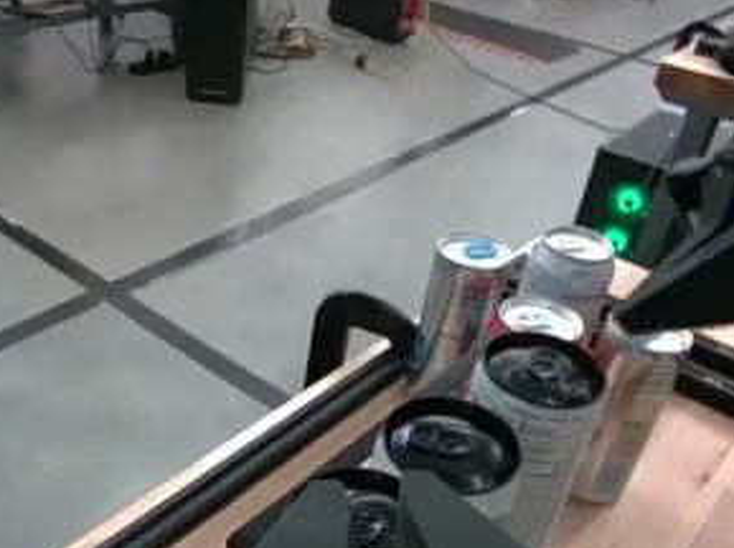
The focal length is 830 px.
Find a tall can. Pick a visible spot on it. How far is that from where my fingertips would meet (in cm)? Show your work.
Where the fingertips would meet: at (348, 520), depth ~ 11.0 cm
Tall can: at (445, 437), depth ~ 31.7 cm
Forward = object depth - fingertip depth = 31.7 - 11.0 = 20.7 cm
Right of the fingertips ~ 5.7 cm
Down from the fingertips ~ 0.4 cm
Distance = sqrt(forward**2 + right**2 + down**2) = sqrt(20.7**2 + 5.7**2 + 0.4**2) = 21.5 cm
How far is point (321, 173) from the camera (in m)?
3.10
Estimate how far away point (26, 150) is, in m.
3.04
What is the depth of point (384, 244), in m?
2.71
